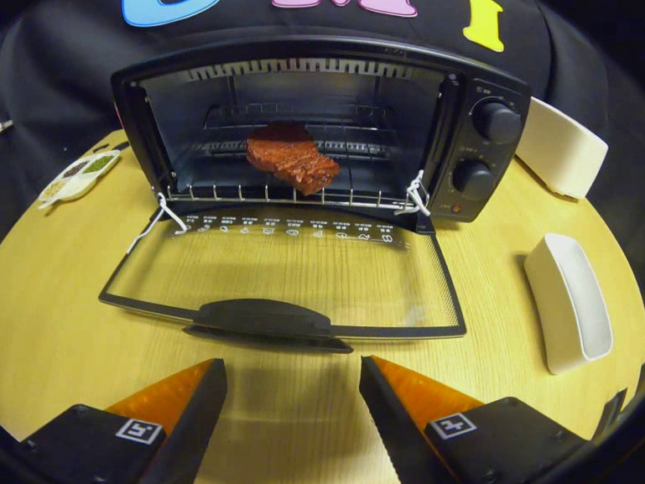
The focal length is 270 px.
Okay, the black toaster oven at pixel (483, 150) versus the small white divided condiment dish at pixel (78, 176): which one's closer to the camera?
black toaster oven
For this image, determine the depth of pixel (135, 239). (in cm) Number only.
23.9
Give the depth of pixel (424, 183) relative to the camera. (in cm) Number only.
22.0
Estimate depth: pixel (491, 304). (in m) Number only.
0.200
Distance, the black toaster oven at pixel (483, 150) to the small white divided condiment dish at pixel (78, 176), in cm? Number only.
57.8
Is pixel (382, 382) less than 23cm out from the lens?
Yes
